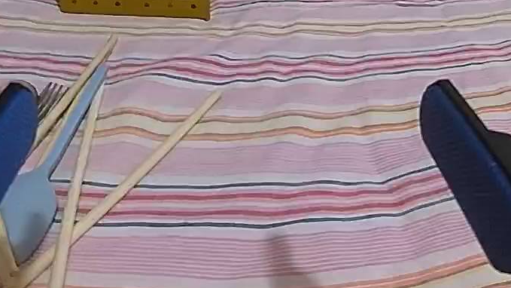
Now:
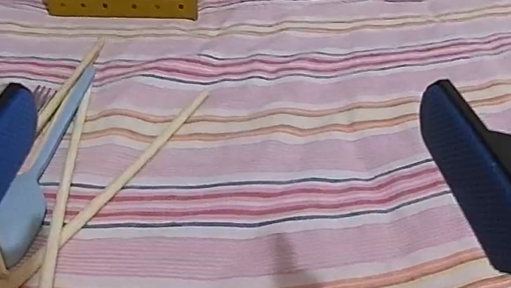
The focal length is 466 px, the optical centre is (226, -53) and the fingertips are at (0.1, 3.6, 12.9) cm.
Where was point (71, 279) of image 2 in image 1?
[81, 277]
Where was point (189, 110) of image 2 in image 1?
[202, 109]
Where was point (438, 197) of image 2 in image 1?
[450, 201]
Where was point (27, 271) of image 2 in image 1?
[37, 268]
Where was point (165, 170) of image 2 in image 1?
[178, 169]
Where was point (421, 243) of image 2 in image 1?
[432, 247]
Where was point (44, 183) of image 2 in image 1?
[55, 180]
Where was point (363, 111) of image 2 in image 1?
[377, 115]
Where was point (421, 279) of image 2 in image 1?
[431, 282]
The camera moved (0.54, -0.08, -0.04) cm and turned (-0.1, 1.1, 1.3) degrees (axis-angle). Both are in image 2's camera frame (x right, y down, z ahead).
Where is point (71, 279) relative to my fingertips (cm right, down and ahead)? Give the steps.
Match in image 1: (81, 277)
Lens distortion: too large to triangulate
Estimated depth ≈ 15.7 cm
Right of the camera ≈ -6.8 cm
Down from the camera ≈ 14.5 cm
From the fingertips = (right, down, depth) - fingertips = (-6.8, 14.5, 15.7) - (0.1, 3.6, 12.9) = (-6.9, 10.9, 2.8) cm
Between the fingers? no
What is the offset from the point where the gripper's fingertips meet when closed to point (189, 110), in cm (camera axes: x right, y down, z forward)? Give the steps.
Match in image 1: (202, 109)
Lens distortion: small
Corrected for the turn = (202, 109) rotated by (0.1, -1.1, -1.3) degrees = (197, 109)
Shift in x = 197 - 189 = 8 px, too small to triangulate
Estimated depth ≈ 29.1 cm
Right of the camera ≈ -2.4 cm
Down from the camera ≈ 10.6 cm
From the fingertips = (right, down, depth) - fingertips = (-2.4, 10.6, 29.1) - (0.1, 3.6, 12.9) = (-2.5, 7.0, 16.2) cm
Between the fingers? no
